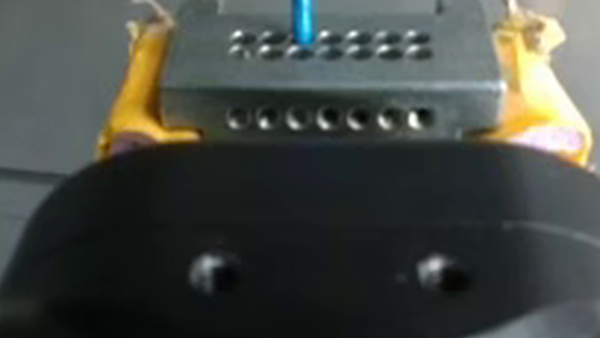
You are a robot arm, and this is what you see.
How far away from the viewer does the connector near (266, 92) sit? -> about 4.8 inches
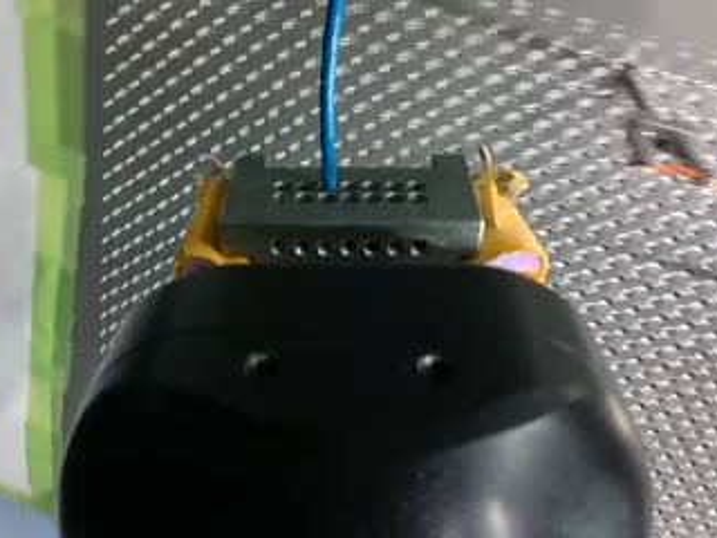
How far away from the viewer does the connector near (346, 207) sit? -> about 4.8 inches
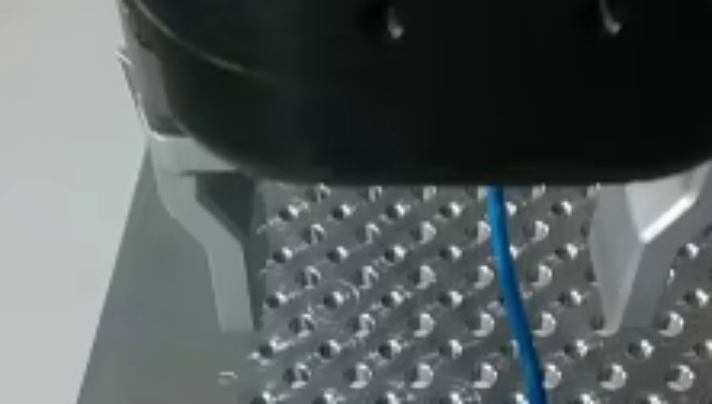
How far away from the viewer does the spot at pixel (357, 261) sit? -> about 13.6 inches
